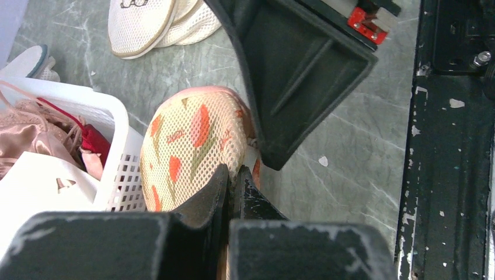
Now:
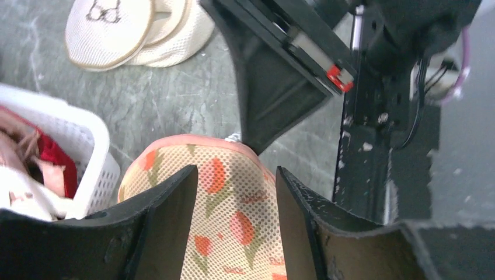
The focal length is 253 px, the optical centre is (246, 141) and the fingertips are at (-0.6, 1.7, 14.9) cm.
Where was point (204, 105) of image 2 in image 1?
[238, 78]
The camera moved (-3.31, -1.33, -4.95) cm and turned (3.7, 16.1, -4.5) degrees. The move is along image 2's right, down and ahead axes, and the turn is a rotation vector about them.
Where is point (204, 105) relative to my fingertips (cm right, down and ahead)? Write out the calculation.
Match in image 1: (238, 78)
Lens distortion: small
Without the rotation = (238, 78) rotated by (-3.7, -16.1, 4.5) degrees = (170, 89)
Parallax in x = 170 - 204 = -34 px
Pixels from centre = 170 - 246 = -76 px
Depth = (focal length * move right - pixels from centre * move ahead) / parallax = (253 * (-3.31) - (-76) * (-4.95)) / (-34) = (-837.43 - 376.2) / (-34) = -1213.63 / (-34) = 35.7 cm
Right of the camera = (x - centre x) * depth / focal length = (204 - 246) * 35.7 / 253 = -5.9 cm
Down from the camera = (y - centre y) * depth / focal length = (105 - 141) * 35.7 / 253 = -5.1 cm
Offset = (right, down, depth) - fingertips = (-5.9, -5.1, 35.7) - (-0.6, 1.7, 14.9) = (-5.3, -6.8, 20.8) cm
Between the fingers? no
